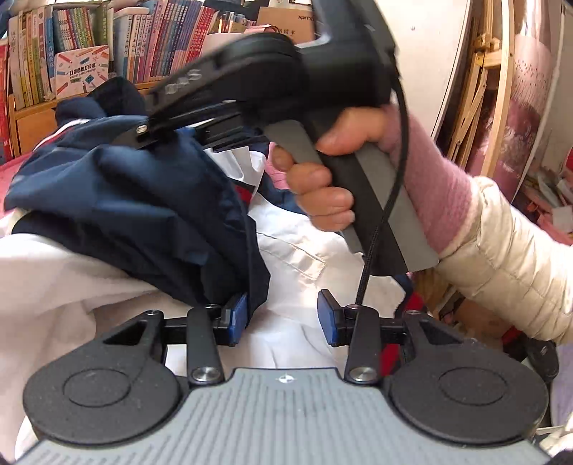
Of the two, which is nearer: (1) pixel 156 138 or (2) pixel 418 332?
(2) pixel 418 332

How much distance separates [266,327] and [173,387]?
10.2 cm

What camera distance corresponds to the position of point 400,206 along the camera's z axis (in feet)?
0.46

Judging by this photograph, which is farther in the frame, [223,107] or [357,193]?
[357,193]

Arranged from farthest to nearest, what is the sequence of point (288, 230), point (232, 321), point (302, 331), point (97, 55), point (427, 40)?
point (427, 40) → point (97, 55) → point (288, 230) → point (302, 331) → point (232, 321)

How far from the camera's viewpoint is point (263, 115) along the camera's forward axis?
0.12 meters

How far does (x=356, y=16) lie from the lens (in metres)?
0.09

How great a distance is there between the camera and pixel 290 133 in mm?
134

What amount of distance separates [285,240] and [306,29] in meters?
0.63

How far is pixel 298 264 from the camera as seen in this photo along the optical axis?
0.662 ft

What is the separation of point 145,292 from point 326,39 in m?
0.17

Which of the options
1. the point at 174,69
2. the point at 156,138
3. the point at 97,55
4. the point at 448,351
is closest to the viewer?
the point at 448,351

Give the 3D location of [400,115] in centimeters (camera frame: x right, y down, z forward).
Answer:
(5.6, -5.7, 11.5)

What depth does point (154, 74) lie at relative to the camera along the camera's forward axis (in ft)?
1.63

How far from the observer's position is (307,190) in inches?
5.78

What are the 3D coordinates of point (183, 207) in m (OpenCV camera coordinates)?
(-0.051, -0.012, 0.127)

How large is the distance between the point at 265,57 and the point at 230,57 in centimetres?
1.5

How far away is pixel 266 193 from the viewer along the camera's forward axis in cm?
27.1

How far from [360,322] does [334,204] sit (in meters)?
0.07

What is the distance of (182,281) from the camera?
0.455 ft

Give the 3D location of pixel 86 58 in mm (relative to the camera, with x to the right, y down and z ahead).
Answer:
(-372, -326, 313)

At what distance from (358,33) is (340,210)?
0.309 ft
